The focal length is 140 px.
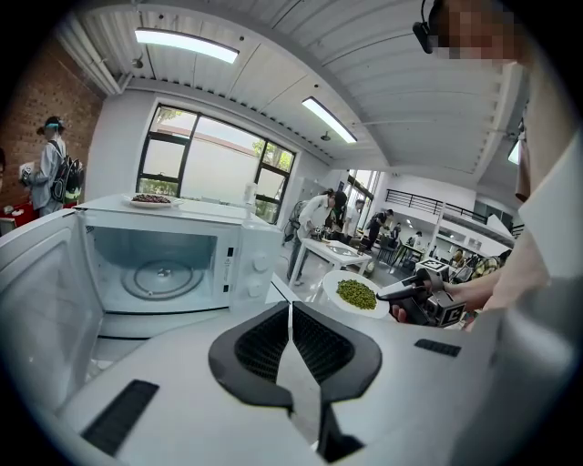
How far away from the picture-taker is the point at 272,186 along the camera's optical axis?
3.800m

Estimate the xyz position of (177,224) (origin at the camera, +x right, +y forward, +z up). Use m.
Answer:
(-0.214, 0.218, 0.021)

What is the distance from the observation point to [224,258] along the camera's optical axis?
29.6 cm

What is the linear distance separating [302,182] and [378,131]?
2.038m

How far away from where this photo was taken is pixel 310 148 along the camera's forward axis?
3.506 m

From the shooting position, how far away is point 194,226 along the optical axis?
0.784 feet

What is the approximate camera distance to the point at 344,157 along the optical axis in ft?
12.229

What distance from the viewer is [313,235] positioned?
5.830 feet

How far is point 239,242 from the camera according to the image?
0.292m

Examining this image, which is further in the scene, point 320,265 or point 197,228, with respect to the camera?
point 320,265

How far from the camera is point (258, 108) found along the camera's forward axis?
2268 mm

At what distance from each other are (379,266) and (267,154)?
443.6 centimetres

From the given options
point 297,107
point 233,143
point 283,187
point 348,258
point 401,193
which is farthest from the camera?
point 401,193

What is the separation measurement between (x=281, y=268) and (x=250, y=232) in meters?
2.257

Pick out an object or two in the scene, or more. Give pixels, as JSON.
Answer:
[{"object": "turntable", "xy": [162, 278]}]

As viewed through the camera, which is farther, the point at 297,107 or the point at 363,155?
the point at 363,155

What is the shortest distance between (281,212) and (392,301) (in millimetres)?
4008

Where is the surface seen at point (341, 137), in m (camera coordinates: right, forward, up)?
(1.184, 2.716, 2.272)
